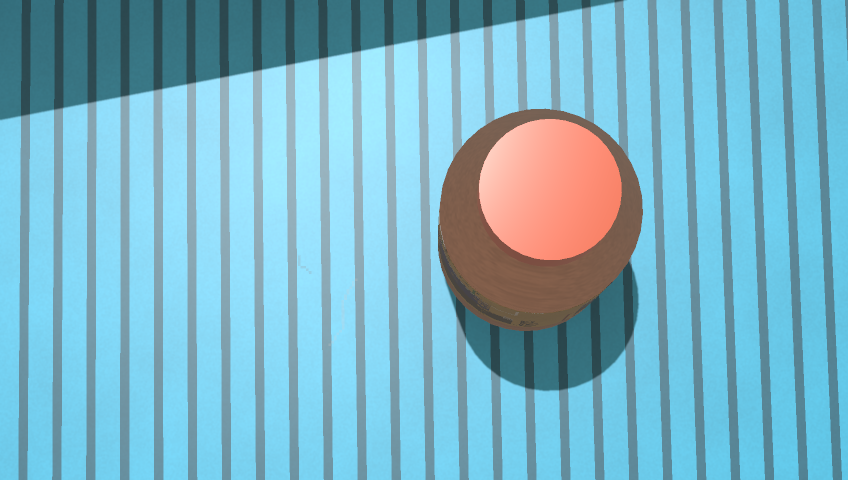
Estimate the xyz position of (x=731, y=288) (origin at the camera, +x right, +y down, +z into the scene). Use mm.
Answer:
(80, 13, 491)

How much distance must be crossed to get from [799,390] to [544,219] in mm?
126

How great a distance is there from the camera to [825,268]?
0.492 meters

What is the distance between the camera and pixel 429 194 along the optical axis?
0.494 metres

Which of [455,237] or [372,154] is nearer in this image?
[455,237]

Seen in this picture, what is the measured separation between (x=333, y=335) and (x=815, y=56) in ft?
0.483

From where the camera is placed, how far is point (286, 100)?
497mm

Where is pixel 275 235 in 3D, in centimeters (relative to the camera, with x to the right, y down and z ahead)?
(-3.9, -0.1, 49.3)

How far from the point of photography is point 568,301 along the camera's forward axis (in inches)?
16.57

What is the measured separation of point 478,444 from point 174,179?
10.6cm

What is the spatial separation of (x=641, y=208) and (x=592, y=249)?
0.073 feet

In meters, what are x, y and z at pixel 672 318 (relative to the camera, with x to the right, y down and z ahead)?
(0.065, 0.020, 0.490)

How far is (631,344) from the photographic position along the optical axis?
48.9 centimetres

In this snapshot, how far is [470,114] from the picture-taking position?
497 millimetres

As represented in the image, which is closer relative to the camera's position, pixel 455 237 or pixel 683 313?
pixel 455 237

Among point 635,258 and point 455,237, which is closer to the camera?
point 455,237

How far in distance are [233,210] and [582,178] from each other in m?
0.129

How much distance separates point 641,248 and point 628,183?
7.5 centimetres

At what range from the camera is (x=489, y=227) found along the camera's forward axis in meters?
0.396

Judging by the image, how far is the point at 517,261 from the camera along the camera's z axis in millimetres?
408

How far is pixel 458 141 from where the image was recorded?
0.496 m
